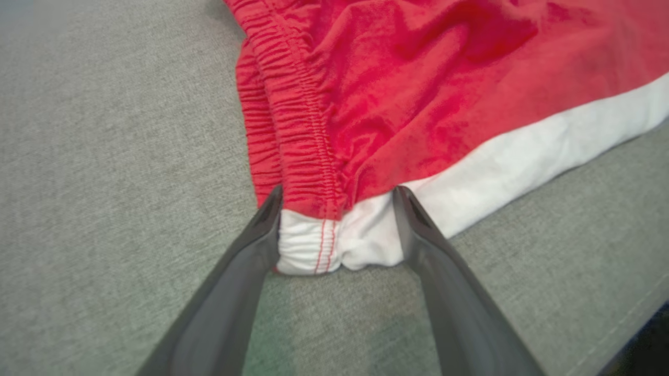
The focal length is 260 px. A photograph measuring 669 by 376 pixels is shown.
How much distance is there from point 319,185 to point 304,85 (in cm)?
4.3

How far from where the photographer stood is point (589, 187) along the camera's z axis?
106 millimetres

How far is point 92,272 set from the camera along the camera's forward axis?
0.091 m

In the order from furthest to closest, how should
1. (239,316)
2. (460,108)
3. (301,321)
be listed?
(460,108), (301,321), (239,316)

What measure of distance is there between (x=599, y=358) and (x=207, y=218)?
15.4 cm

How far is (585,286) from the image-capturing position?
0.093 m

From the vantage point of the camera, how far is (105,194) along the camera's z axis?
104 millimetres

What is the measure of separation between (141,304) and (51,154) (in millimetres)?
91

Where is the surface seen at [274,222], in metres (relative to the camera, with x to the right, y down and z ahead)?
(-0.020, 0.013, 0.084)

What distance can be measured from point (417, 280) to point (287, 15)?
0.124 meters

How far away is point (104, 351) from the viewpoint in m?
0.081

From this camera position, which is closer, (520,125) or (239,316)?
(239,316)

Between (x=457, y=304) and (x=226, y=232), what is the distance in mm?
80

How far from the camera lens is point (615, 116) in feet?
0.365

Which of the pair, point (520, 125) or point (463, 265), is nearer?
point (463, 265)

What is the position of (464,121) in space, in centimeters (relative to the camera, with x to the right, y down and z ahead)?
(5.4, -2.5, 10.5)

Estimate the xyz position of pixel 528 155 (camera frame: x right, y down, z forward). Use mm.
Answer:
(77, -11, 100)

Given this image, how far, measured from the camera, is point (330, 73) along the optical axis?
0.365ft

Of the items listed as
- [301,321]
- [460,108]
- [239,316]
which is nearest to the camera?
[239,316]

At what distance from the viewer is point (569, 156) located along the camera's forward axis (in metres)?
0.106

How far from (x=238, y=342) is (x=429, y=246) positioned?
5.8 cm

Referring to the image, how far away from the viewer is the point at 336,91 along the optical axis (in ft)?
0.365
